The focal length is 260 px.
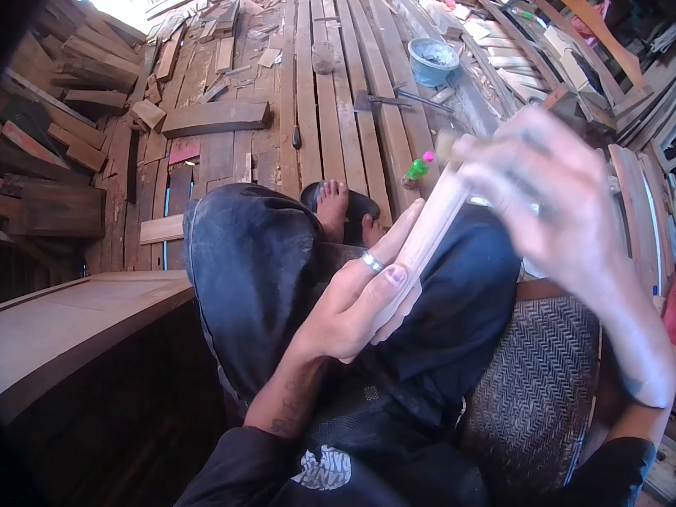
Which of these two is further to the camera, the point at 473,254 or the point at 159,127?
the point at 159,127

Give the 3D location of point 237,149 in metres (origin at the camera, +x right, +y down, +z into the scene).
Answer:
(-0.478, -0.479, 1.076)

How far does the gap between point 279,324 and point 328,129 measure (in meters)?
0.886

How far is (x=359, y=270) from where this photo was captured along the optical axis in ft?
0.686

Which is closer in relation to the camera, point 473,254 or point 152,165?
point 473,254

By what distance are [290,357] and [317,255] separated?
0.391 feet

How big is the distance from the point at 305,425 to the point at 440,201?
1.104 feet

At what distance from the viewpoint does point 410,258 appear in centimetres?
19.5

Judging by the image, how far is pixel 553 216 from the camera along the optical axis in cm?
10.6

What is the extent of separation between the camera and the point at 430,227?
182mm

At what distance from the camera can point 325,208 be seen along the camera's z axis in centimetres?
75.2

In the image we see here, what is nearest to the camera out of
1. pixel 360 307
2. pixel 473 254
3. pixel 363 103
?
pixel 360 307

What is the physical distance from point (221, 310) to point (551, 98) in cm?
153.5

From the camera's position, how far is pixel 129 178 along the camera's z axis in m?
1.007

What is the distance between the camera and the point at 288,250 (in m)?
0.291

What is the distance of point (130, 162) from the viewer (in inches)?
40.03

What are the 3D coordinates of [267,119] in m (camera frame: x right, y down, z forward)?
(-0.347, -0.630, 1.090)

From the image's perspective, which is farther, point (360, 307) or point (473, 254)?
point (473, 254)

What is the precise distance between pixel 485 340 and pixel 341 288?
23.2 cm

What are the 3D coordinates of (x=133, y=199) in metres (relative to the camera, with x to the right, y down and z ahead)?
(-1.070, -0.270, 1.018)

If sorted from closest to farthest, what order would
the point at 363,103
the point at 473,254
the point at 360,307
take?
the point at 360,307
the point at 473,254
the point at 363,103

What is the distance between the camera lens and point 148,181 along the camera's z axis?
103.8cm

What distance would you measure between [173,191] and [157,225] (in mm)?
179
